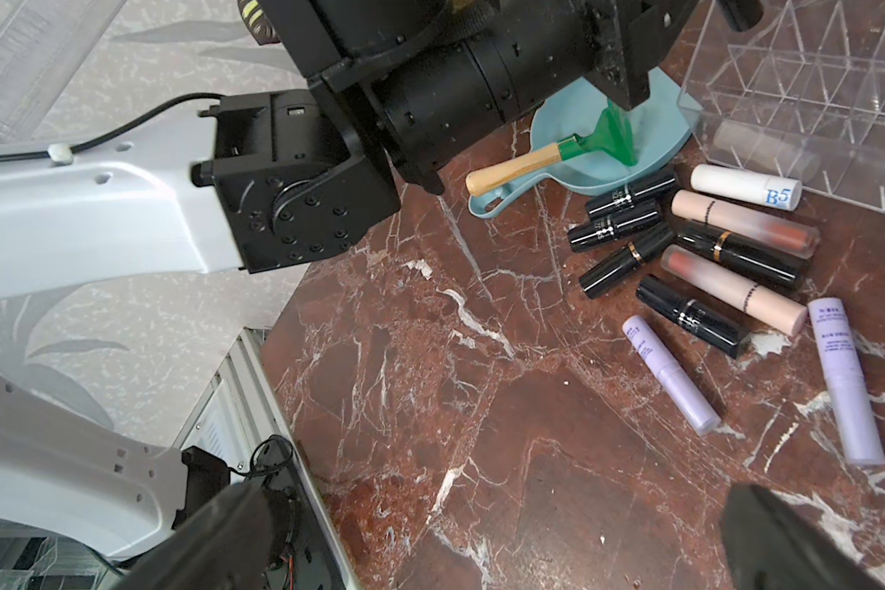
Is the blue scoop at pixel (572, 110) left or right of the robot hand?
Right
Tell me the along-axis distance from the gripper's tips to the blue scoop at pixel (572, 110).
41.2 centimetres
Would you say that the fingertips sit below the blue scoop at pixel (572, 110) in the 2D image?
Yes
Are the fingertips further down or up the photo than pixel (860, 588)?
Up
